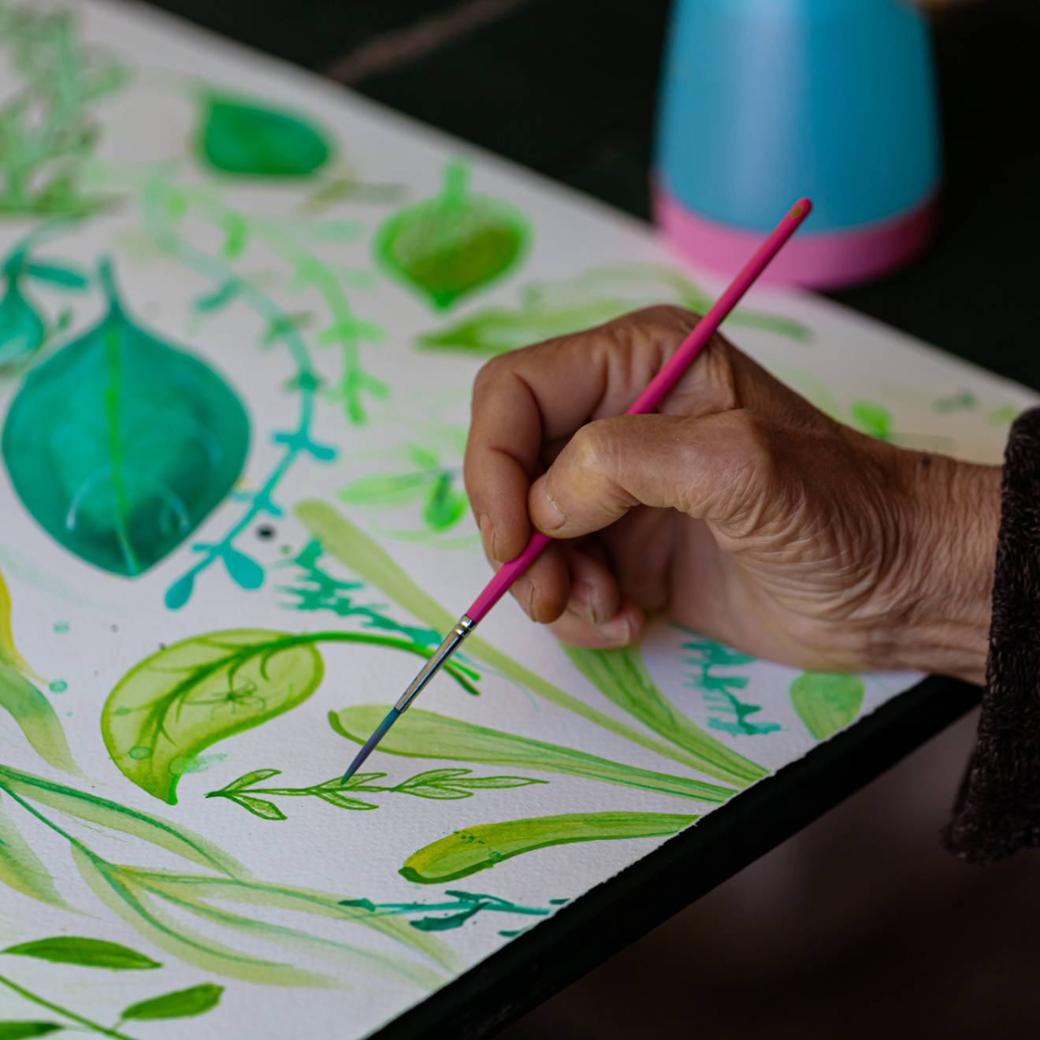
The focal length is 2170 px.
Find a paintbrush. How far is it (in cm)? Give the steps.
Pixel: (637, 406)
Edge pixels: (342, 781), (808, 203)
Span in pixels = sqrt((808 - 342)^2 + (781 - 203)^2) = 742 px
Actual span ≈ 16.5 cm
Depth = focal length * actual span / span in pixels = 2170 * 16.5 / 742 = 48.3 cm
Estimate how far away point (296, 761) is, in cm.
46.8
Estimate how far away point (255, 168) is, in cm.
66.4
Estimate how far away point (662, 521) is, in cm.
51.4
